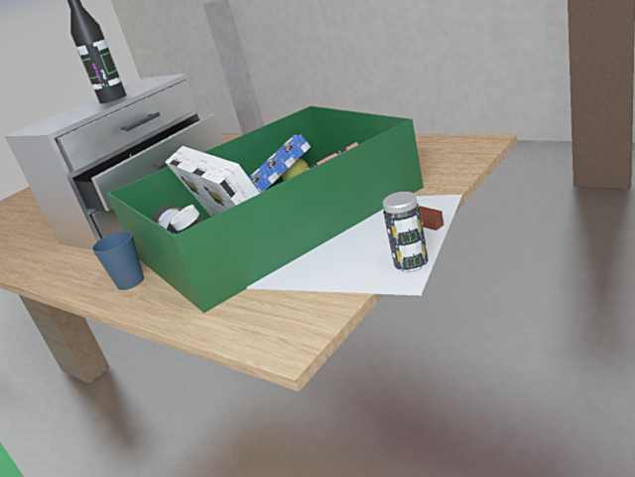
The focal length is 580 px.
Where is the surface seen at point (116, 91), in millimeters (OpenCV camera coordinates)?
(-534, -389, 1532)

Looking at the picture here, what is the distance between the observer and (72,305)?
4.133 ft

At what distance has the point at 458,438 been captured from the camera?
1.762 m

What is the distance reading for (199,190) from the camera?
132.1 centimetres

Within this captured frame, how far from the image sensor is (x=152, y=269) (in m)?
1.314

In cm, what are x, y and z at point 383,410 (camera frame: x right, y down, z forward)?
(22.1, 57.8, 193.3)

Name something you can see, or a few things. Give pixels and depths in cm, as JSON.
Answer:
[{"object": "cup", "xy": [120, 259], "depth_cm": 122.2}, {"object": "jar", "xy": [405, 232], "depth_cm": 101.1}, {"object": "box", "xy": [279, 162], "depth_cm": 146.3}]

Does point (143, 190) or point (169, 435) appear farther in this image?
point (169, 435)

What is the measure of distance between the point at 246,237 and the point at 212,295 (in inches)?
5.09

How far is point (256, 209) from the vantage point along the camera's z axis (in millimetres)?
1112

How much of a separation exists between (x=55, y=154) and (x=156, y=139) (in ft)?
1.341

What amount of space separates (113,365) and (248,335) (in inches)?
69.43

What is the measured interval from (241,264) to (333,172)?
27.3 centimetres

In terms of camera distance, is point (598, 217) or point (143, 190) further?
point (598, 217)

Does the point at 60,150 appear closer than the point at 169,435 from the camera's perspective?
Yes

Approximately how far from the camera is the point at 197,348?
3.319 ft

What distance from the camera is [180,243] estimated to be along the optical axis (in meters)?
1.037

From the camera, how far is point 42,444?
7.175 ft
